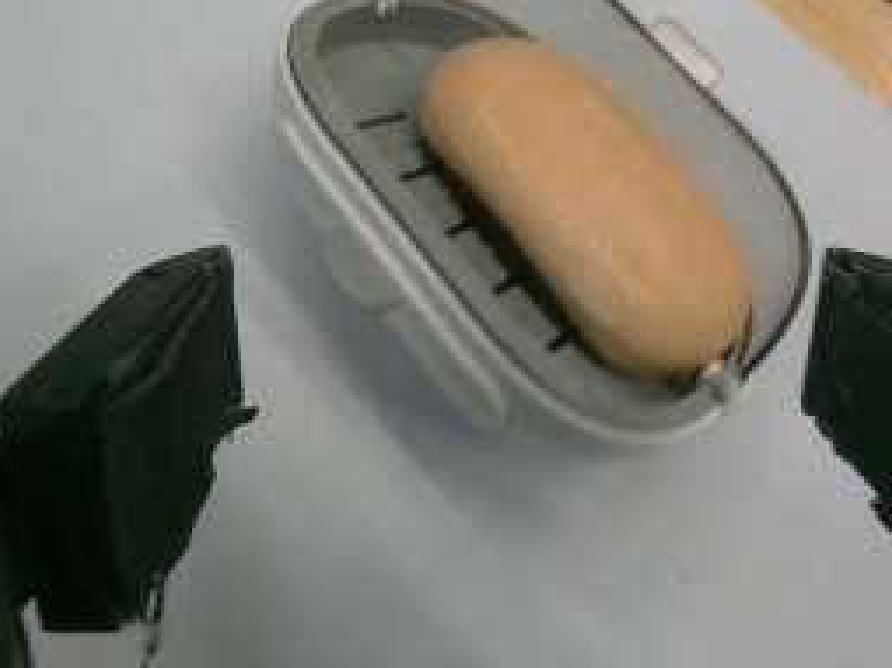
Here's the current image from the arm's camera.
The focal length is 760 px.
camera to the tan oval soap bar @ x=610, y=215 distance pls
The depth is 6.1 in.

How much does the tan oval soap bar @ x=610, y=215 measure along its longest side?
Looks like 3.4 in.

